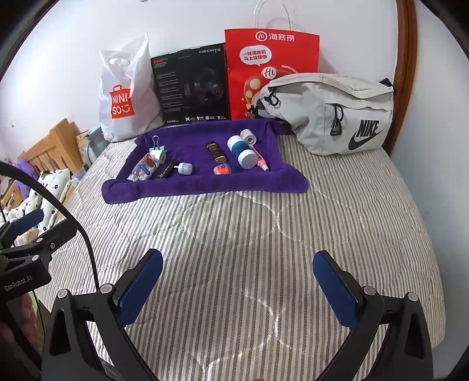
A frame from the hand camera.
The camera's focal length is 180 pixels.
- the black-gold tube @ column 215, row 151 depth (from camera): 37 cm.
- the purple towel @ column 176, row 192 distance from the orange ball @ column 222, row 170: 9 cm.
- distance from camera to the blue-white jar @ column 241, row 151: 33 cm.
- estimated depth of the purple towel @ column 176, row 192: 31 cm.
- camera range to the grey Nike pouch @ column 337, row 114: 29 cm.
